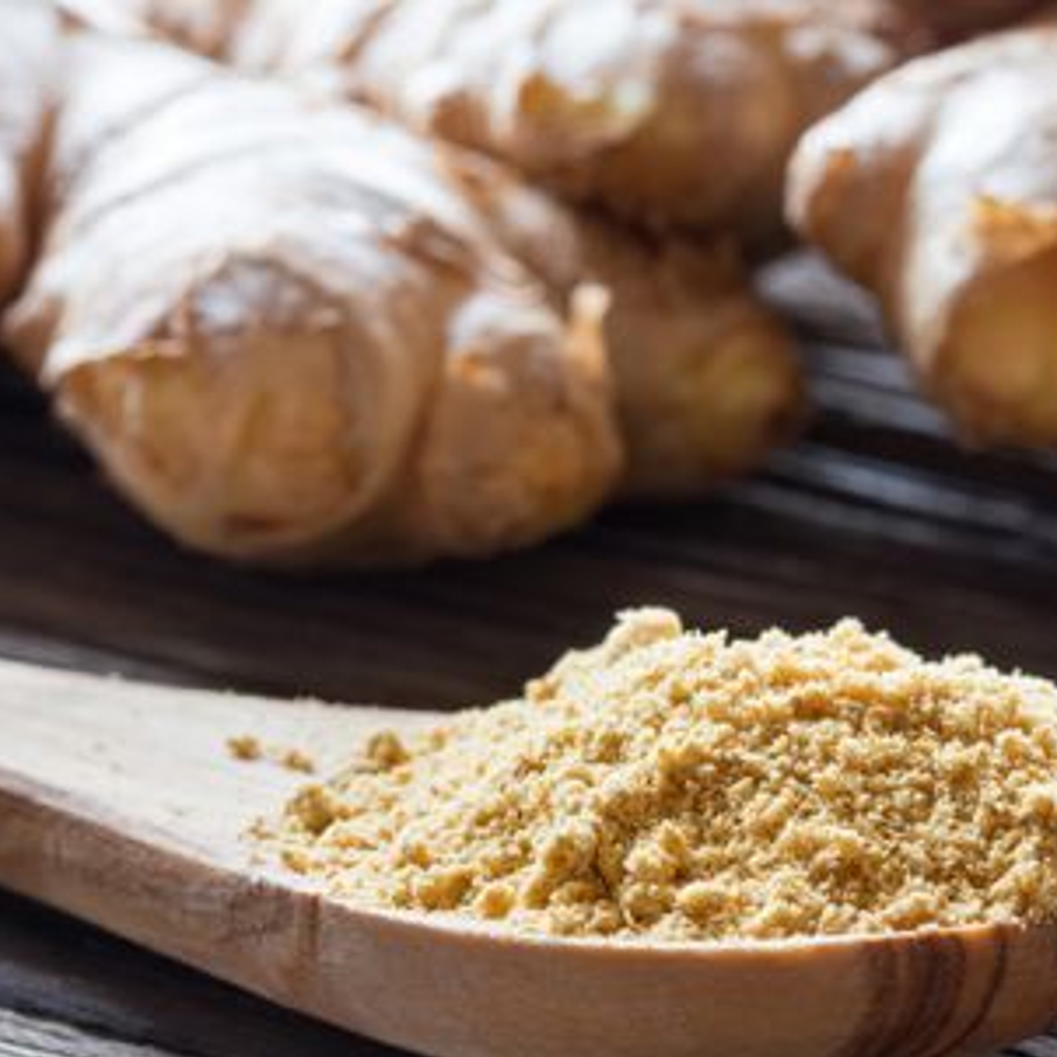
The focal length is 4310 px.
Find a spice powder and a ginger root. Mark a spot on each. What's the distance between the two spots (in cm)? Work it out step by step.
Spice powder: at (747, 792), depth ≈ 28.1 cm
Ginger root: at (302, 327), depth ≈ 34.6 cm
Difference across the image ≈ 4.9 cm
Depth difference = 34.6 − 28.1 = 6.5 cm
Straight-line distance = √(difference across the image² + depth difference²) = √(4.9² + 6.5²) = 8.1 cm
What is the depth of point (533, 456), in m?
0.36
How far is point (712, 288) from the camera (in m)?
0.38
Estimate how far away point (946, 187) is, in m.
0.36
